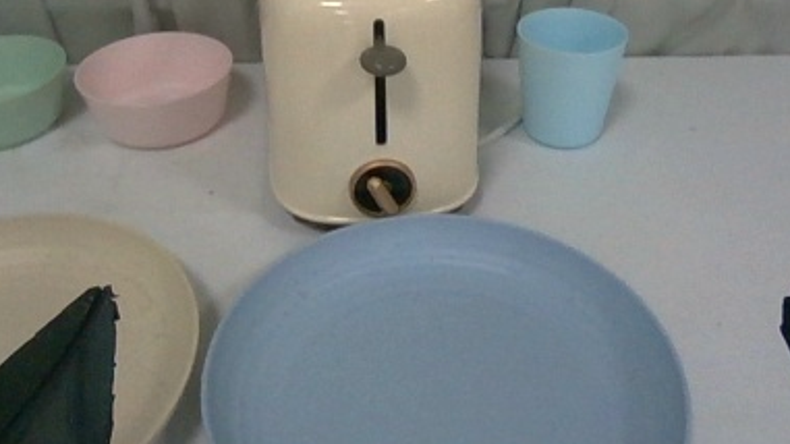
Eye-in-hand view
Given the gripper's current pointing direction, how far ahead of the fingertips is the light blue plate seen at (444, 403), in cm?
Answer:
19.9 cm
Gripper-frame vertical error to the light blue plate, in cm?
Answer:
down: 25.6 cm
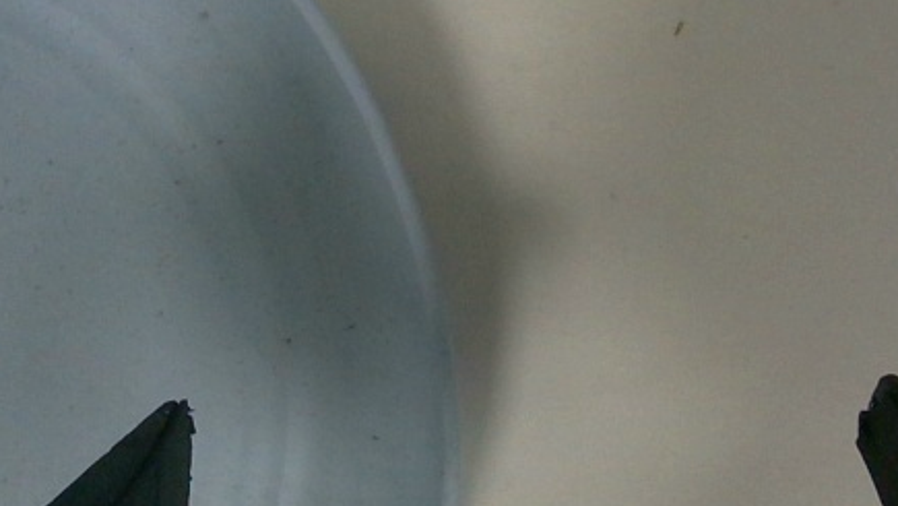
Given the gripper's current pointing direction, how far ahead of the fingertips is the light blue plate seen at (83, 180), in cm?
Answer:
4.9 cm
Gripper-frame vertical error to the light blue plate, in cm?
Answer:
up: 0.6 cm
